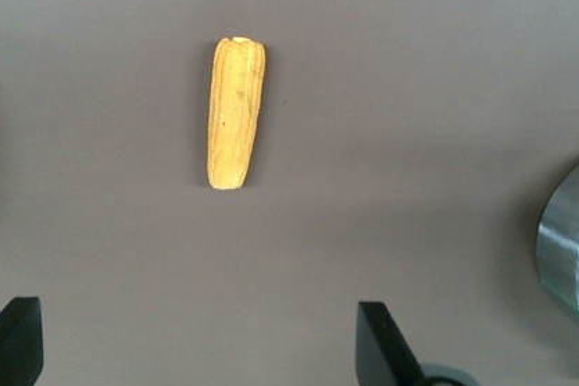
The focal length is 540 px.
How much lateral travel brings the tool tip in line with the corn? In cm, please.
About 1.3 cm right, I think.
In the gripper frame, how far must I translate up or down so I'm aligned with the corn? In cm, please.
Move 6.1 cm up.
